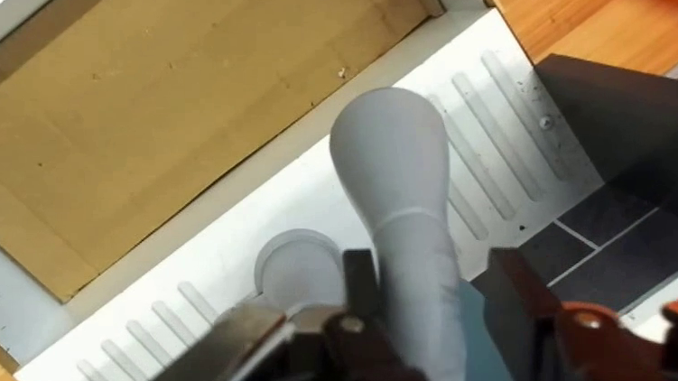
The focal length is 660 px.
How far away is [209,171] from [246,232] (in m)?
0.105

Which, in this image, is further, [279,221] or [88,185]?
[88,185]

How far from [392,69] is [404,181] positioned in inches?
8.56

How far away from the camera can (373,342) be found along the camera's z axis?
0.396 ft

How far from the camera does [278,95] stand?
0.441 meters

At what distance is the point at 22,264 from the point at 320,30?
0.257 meters

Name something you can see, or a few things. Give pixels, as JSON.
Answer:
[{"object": "faucet", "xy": [389, 150]}]

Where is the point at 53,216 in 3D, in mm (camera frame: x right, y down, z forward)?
(-192, 17, 444)

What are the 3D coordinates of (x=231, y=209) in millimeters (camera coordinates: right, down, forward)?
(-58, 11, 356)

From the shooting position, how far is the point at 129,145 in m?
0.437

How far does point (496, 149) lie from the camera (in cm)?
35.5

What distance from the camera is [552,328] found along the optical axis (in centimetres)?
12.5

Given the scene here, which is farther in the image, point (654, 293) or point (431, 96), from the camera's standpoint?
point (431, 96)

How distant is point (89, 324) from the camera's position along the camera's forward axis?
36.6 cm

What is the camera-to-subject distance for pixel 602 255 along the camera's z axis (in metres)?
0.309

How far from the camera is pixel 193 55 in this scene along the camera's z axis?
426 mm

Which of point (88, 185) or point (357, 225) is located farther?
point (88, 185)

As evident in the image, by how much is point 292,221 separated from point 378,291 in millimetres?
204
